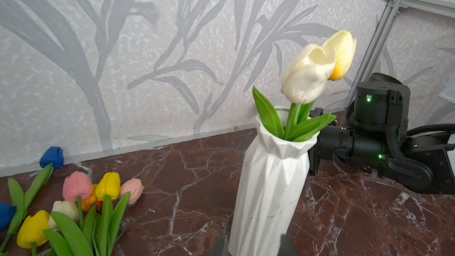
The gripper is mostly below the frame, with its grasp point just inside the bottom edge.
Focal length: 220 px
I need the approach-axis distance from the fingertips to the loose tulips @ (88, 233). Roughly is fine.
approximately 16 centimeters
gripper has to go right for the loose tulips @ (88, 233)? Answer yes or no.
no
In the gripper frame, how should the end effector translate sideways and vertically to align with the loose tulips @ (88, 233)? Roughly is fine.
left by 23 centimeters / down by 19 centimeters
